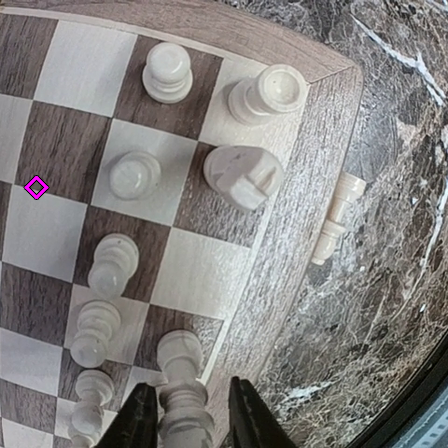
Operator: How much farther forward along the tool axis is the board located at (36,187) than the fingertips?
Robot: 3.8 centimetres or so.
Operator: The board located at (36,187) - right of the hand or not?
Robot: no
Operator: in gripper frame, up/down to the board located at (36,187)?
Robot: Moving 5.7 centimetres up aligns it.
